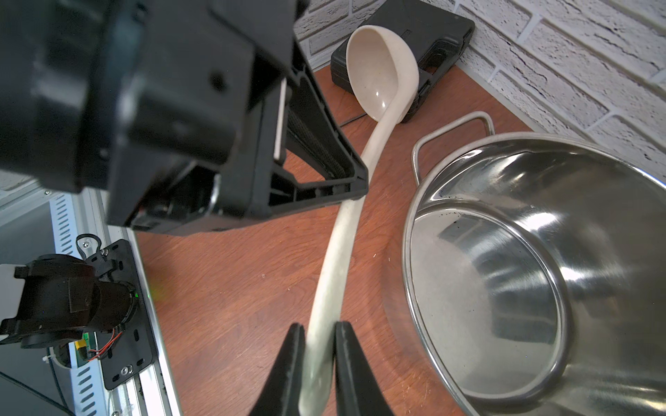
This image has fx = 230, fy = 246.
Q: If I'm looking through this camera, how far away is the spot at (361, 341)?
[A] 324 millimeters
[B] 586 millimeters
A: A
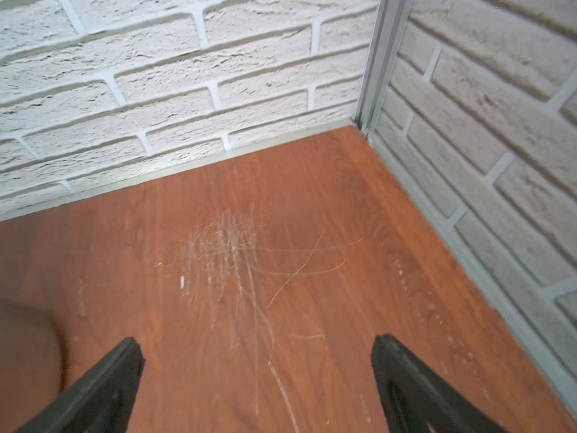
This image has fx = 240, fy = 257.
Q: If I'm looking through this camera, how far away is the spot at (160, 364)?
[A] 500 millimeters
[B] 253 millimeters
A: B
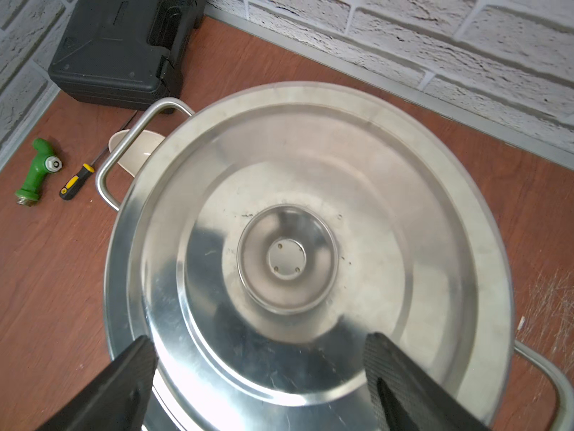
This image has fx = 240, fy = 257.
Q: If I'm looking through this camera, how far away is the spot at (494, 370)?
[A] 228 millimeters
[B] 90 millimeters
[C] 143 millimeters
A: C
